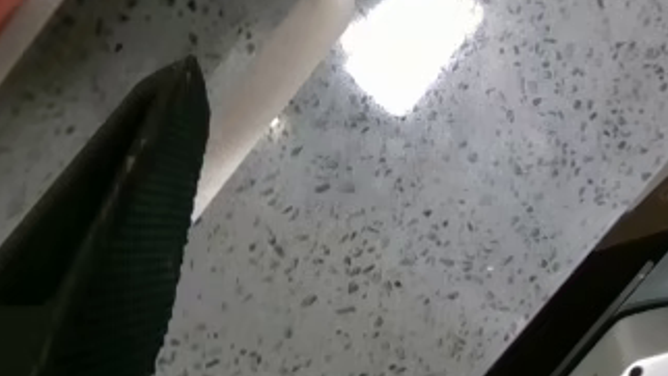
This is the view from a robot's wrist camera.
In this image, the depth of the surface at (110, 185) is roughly 4 inches.
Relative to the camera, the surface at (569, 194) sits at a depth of 9 inches.
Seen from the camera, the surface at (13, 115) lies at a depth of 7 inches.
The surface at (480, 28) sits 7 inches from the camera.
